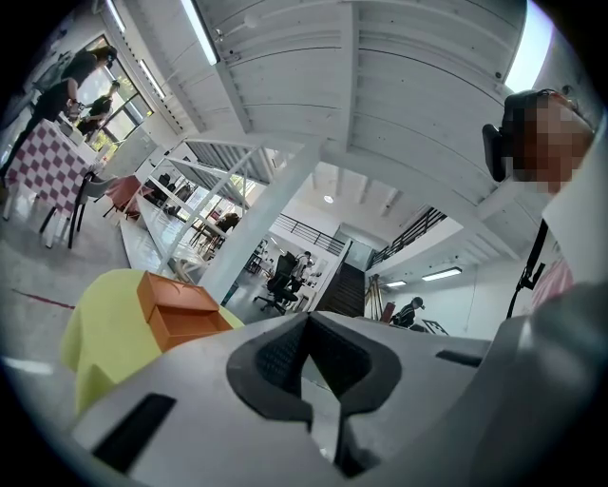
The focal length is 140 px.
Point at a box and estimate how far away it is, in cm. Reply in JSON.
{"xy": [180, 313], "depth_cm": 32.7}
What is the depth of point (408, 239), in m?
4.046
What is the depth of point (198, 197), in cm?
561.9
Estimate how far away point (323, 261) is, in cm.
724.3
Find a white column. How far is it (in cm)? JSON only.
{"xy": [239, 245], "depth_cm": 138.1}
